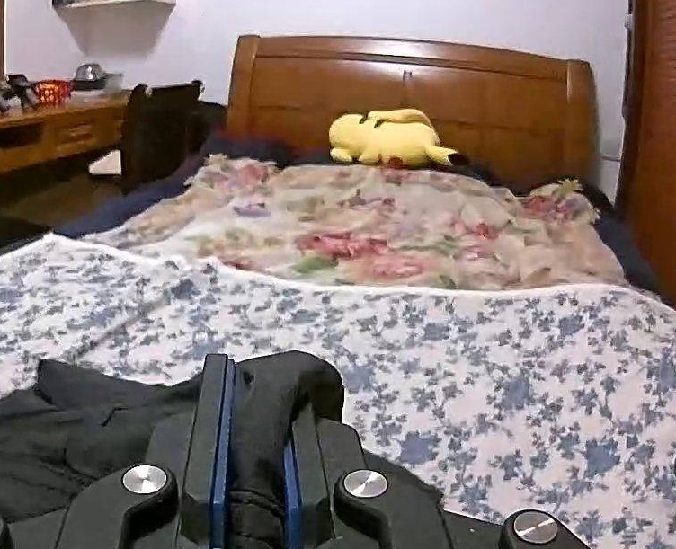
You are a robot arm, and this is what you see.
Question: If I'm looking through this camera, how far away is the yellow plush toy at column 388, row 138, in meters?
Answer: Around 2.055 meters.

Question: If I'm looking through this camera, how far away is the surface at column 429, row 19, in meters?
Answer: Around 2.093 meters.

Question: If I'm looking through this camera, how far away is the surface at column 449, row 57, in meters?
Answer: Around 2.102 meters.

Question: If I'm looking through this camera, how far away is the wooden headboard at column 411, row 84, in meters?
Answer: Around 2.133 meters.

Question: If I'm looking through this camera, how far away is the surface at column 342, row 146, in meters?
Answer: Around 2.147 meters.

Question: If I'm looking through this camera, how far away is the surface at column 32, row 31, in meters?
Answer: Around 2.095 meters.

